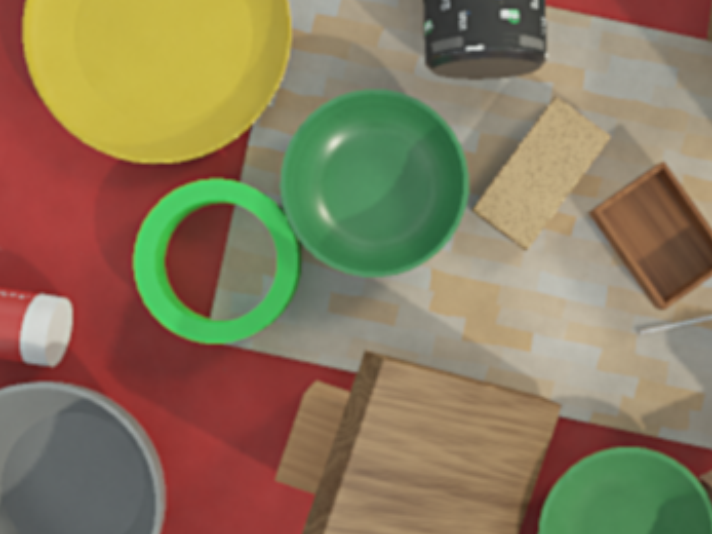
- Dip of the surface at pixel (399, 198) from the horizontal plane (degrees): 0
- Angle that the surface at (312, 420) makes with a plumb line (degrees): 90
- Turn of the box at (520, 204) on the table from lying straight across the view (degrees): 54
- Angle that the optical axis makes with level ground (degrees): 86
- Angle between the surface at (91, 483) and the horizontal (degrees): 0
